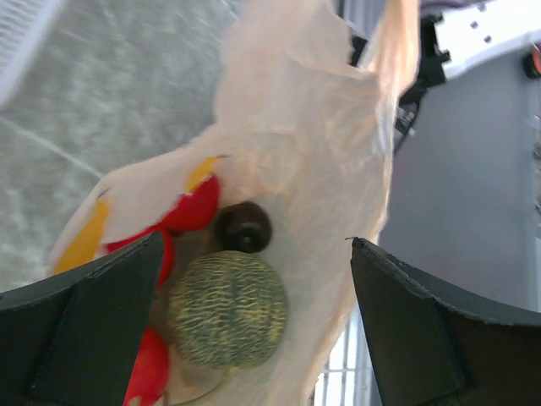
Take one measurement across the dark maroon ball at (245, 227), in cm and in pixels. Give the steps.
Real size ≈ 6.4 cm
Endpoints: (215, 227), (271, 227)
Size in pixels = 271 - 215 = 56 px
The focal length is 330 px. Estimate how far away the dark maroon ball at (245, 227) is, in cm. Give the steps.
Distance from the camera = focal length · real size / size in pixels = 330 · 6.4 / 56 = 37.7 cm
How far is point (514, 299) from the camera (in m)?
0.611
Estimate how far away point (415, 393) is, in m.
0.084
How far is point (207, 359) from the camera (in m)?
0.278
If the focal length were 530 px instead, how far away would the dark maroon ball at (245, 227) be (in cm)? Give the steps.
Distance from the camera = focal length · real size / size in pixels = 530 · 6.4 / 56 = 60.6 cm
